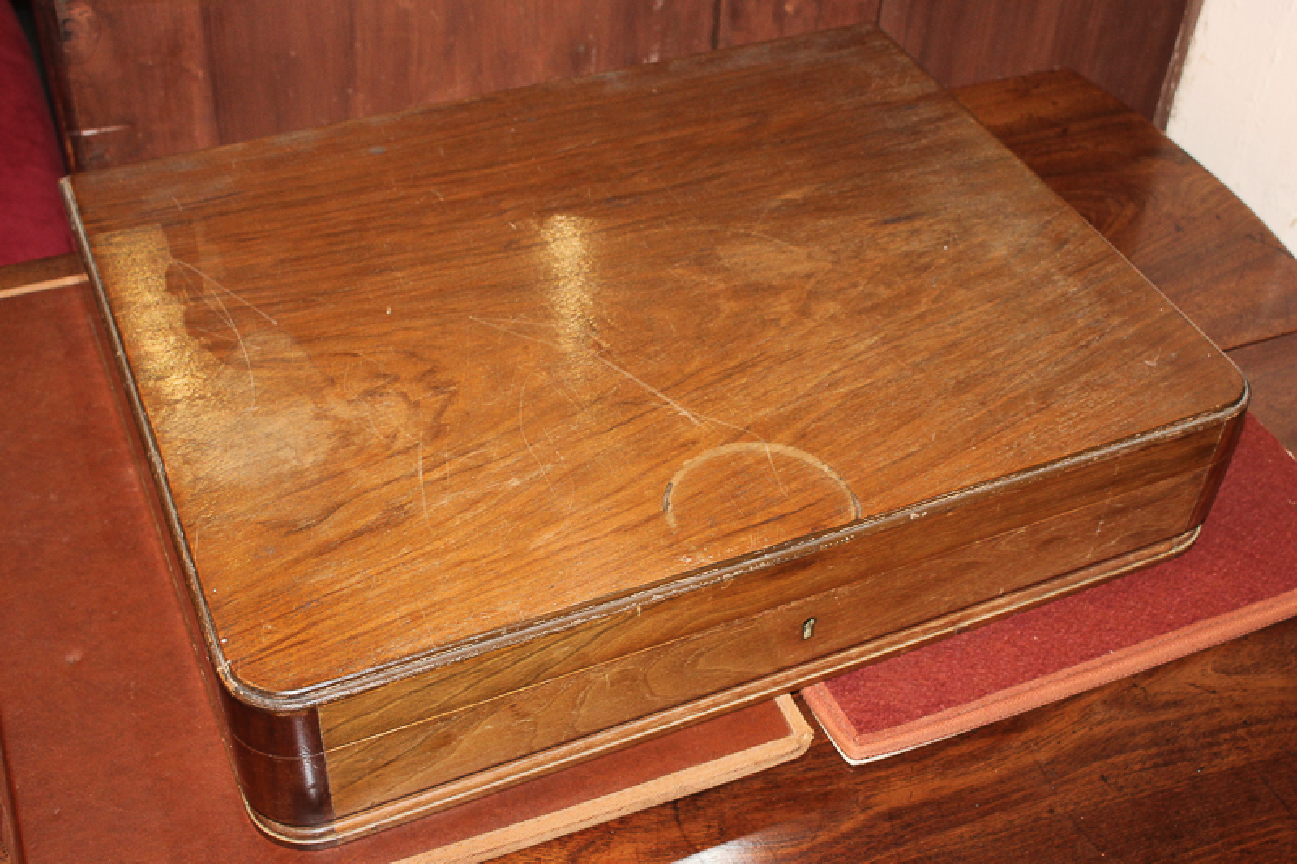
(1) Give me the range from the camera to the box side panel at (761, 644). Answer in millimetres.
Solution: 917 mm
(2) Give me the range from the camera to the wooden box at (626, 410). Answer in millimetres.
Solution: 933 mm
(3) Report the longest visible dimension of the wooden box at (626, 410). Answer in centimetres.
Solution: 47.5 cm
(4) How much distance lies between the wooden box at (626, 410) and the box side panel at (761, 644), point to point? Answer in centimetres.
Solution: 11.9 cm
